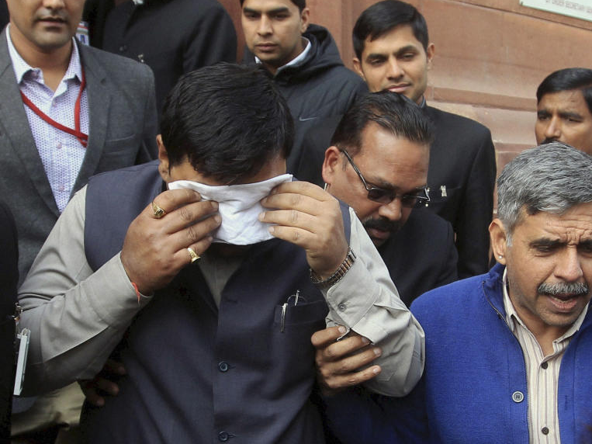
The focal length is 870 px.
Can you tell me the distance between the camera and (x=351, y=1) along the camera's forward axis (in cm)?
606

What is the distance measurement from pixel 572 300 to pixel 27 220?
1.96 metres

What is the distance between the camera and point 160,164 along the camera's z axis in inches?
97.9

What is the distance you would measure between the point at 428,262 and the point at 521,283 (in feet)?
1.98

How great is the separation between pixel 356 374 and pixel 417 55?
2.62 meters

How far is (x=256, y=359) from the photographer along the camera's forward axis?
233 cm

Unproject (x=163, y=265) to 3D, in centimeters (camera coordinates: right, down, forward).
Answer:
(-33, 11, 220)

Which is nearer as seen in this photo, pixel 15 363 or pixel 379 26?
pixel 15 363

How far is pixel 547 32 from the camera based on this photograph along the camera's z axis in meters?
8.12

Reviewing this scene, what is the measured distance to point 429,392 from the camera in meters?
2.83

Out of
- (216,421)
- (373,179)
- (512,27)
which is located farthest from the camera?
(512,27)

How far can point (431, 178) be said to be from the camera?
4.21 metres

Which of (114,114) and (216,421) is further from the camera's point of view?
(114,114)

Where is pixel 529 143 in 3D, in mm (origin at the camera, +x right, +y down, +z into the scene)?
(2009, -671, 7478)

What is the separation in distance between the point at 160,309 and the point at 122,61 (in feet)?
5.47

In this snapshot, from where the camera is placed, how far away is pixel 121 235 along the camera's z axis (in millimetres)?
2424

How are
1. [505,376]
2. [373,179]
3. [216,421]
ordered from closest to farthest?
1. [216,421]
2. [505,376]
3. [373,179]

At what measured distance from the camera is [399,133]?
11.3ft

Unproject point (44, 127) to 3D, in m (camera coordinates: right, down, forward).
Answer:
(-0.98, -0.37, 3.42)

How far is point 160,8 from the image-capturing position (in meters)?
4.93

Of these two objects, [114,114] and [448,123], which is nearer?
[114,114]

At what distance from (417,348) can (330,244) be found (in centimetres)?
50

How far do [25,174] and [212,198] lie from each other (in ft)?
4.20
